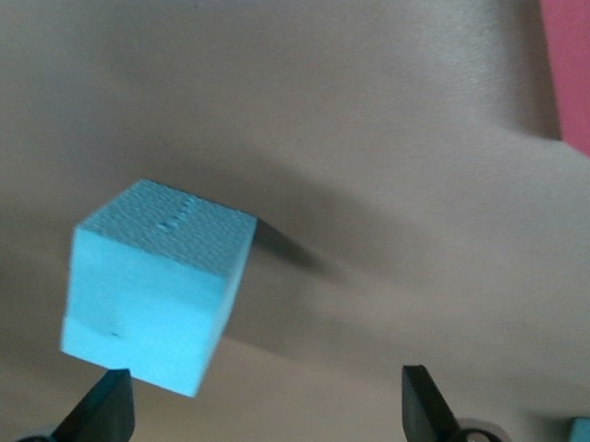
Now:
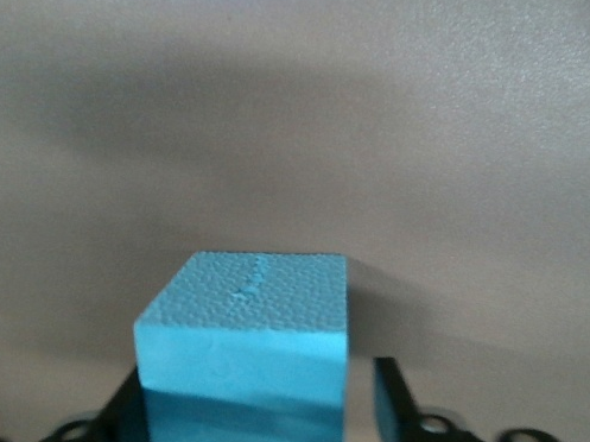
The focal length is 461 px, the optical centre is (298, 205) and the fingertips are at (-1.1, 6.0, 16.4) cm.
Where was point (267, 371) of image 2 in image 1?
[166, 291]
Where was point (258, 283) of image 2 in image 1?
[180, 221]
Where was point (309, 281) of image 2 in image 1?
[220, 231]
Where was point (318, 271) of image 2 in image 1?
[230, 225]
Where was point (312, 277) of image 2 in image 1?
[223, 229]
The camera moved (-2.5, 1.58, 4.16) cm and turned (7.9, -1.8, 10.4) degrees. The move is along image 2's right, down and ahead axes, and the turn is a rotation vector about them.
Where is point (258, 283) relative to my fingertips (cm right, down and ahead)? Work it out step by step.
In image 1: (180, 221)
Lens distortion: small
With the camera's turn undone = (180, 221) rotated by (-7.9, 1.8, -10.4) degrees = (204, 305)
Disparity in x = 204 - 258 = -54 px
Pixels from centre = 204 - 298 = -94 px
Depth = (focal length · move right - pixels from centre · move ahead) / disparity = (461 · (-2.5) - (-94) · 4.16) / (-54) = (-1152.5 - (-391.04)) / (-54) = -761.46 / (-54) = 14.1 cm
Right of the camera = (x - centre x) · depth / focal length = (258 - 298) · 14.1 / 461 = -1.2 cm
Down from the camera = (y - centre y) · depth / focal length = (283 - 205) · 14.1 / 461 = 2.4 cm
From the fingertips = (right, down, depth) - fingertips = (-1.2, 2.4, 14.1) - (-1.1, 6.0, 16.4) = (-0.1, -3.6, -2.3) cm
Between the fingers? no
